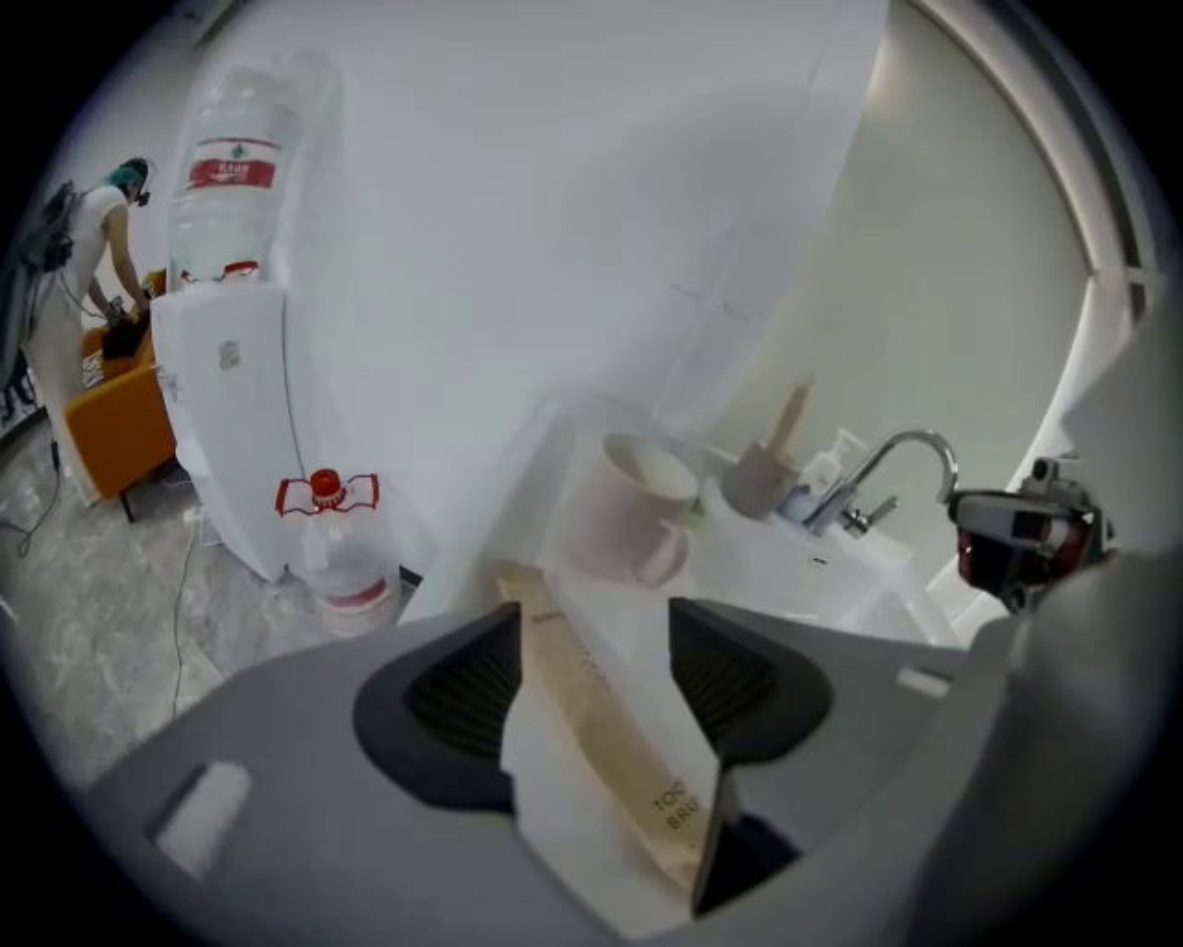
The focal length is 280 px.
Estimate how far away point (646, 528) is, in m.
0.184
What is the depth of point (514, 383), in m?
0.438
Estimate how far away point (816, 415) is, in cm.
51.7
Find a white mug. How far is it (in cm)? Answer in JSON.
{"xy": [618, 518], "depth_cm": 18.4}
